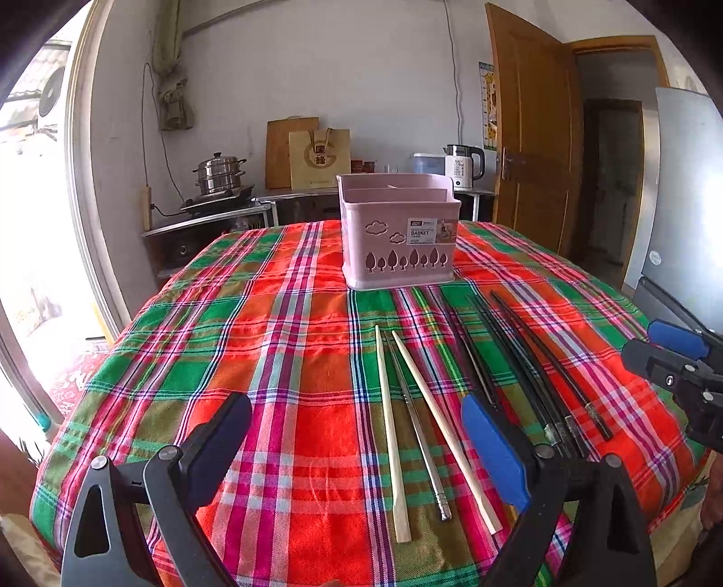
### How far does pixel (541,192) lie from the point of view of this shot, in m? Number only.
1.255

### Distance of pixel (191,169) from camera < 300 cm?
yes

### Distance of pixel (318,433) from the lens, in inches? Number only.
6.8

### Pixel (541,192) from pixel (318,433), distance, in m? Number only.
1.747

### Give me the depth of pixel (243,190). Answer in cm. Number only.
118.3

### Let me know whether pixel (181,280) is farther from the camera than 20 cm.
yes

